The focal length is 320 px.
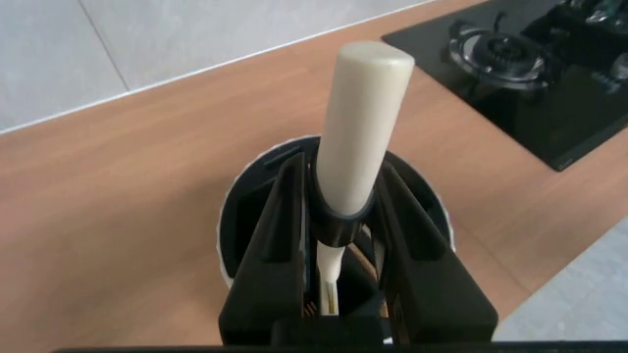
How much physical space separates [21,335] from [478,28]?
861 millimetres

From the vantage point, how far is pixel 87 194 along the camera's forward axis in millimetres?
418

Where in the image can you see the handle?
[360, 118]

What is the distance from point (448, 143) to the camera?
0.50 m

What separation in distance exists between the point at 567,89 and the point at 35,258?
83.8 cm

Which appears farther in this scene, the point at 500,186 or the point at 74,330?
the point at 500,186

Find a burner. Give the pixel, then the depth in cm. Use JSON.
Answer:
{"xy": [496, 44], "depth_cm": 61.4}

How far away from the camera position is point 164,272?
0.36 m

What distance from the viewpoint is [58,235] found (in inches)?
15.07

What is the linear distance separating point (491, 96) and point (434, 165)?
7.35 inches

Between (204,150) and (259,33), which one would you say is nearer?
(204,150)

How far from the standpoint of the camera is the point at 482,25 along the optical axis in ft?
2.19

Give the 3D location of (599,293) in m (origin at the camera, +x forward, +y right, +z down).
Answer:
(1.158, 1.072, 0.421)

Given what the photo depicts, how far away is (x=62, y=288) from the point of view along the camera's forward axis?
0.35 meters

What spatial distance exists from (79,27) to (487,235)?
626 mm

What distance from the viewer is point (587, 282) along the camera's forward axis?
1174mm

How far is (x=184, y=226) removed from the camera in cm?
39.8

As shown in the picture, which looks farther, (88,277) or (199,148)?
(199,148)

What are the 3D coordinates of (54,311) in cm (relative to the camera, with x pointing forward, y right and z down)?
(33.2, -26.5, 13.8)
